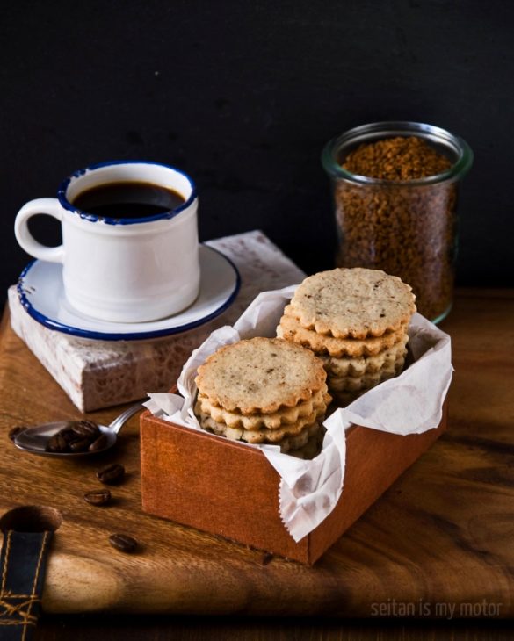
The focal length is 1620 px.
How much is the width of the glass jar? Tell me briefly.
About 0.09 m across.
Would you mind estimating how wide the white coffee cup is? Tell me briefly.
That'd be about 0.10 m.
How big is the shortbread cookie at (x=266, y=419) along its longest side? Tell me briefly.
Roughly 0.06 m.
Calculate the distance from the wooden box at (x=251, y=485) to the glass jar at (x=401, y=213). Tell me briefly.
I'd say 0.22 m.
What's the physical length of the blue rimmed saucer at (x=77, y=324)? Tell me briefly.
It comes to about 0.12 m.
